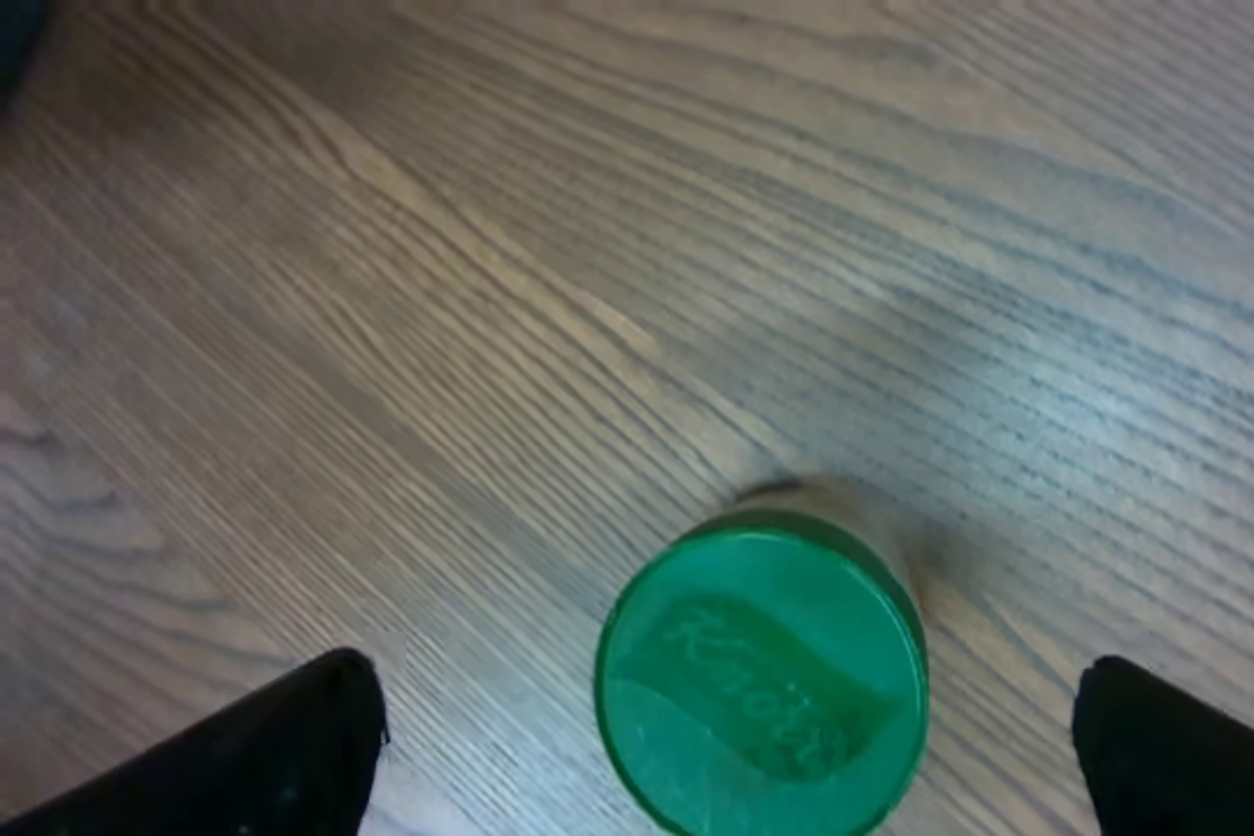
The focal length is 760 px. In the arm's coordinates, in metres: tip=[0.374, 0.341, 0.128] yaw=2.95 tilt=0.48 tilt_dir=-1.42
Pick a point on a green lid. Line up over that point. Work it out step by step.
Green lid: at (765, 649)
Going straight down, the gripper lands at: (778, 605)
Gap right in the image ~ -0.002 m
Gap up in the image ~ -0.009 m
Image right, in the arm's axes = (cos(yaw), sin(yaw)) = (cos(2.95), sin(2.95)) = (-0.982, 0.190)
Image up, in the arm's axes = (-sin(yaw), cos(yaw)) = (-0.190, -0.982)
Move = gap right * image right + gap up * image up = -0.002 * (-0.982, 0.190) + (-0.009) * (-0.190, -0.982) = (0.004, 0.008) m
Target = tip + move = (0.374, 0.341) + (0.004, 0.008) = (0.378, 0.349) m
Distance to move = sqrt(0.004**2 + 0.008**2) = 0.009 m
Lined up already (within 0.02 m)? 0.009 < 0.02, so yes
